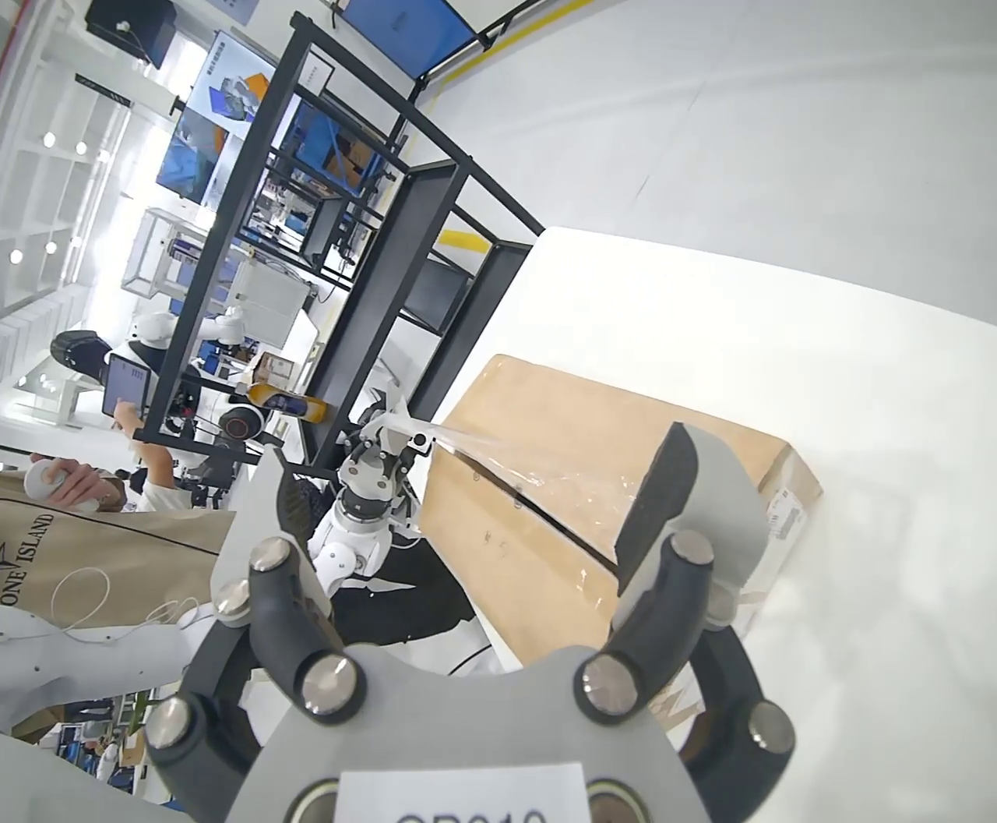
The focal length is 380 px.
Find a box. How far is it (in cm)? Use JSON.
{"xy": [572, 444], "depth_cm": 31.0}
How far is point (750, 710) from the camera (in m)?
0.065
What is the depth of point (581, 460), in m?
0.298
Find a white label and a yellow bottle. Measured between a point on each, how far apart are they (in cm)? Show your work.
White label: at (524, 792), depth ≈ 4.5 cm
Yellow bottle: at (271, 398), depth ≈ 89.5 cm
Gap in the image plane ≈ 52.5 cm
Depth gap = 89.5 − 4.5 = 85.0 cm
Straight-line distance = √(gap in the image plane² + depth gap²) = √(52.5² + 85.0²) = 99.9 cm
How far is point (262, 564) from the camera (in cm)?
7.7
